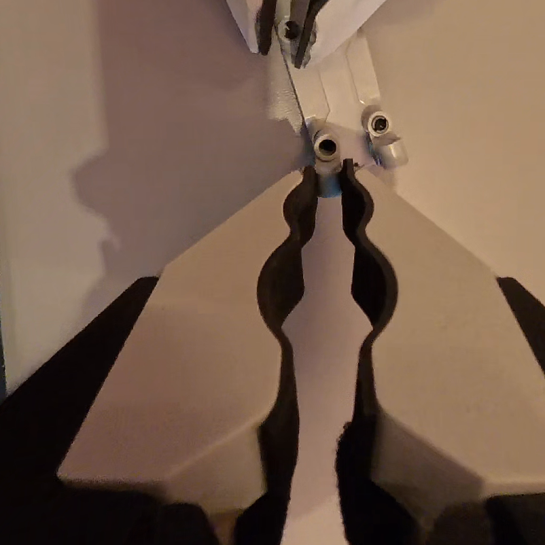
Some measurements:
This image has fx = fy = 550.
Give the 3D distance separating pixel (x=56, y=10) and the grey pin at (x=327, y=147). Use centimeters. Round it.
about 8 centimeters
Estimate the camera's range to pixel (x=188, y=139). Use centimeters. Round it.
about 17 centimeters
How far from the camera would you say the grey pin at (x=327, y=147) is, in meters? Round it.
about 0.16 meters
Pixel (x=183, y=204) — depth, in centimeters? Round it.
about 17 centimeters
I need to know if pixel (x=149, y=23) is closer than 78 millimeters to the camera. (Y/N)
N
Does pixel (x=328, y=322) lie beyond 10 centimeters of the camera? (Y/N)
Y
